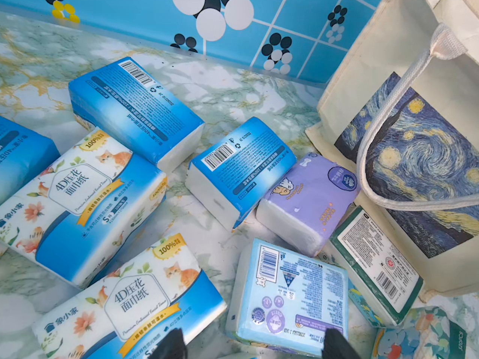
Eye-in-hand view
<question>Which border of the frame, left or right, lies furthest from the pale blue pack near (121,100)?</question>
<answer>Right</answer>
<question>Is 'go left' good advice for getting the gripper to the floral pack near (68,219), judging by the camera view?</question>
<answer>Yes</answer>
